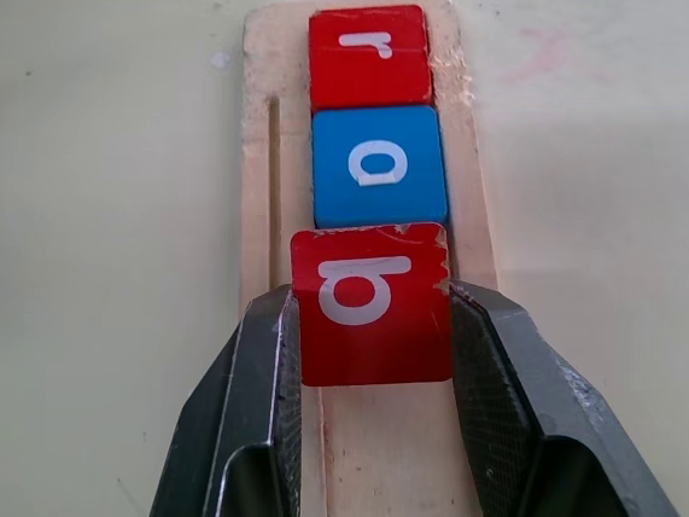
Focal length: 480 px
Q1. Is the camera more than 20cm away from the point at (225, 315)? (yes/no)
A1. No.

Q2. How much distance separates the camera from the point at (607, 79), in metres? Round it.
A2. 0.13m.

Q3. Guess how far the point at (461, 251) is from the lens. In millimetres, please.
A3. 110mm.

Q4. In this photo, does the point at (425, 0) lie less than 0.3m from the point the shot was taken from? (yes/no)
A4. Yes.

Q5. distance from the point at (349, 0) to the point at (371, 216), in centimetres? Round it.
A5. 7cm.

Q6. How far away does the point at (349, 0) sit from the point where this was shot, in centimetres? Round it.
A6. 13cm.

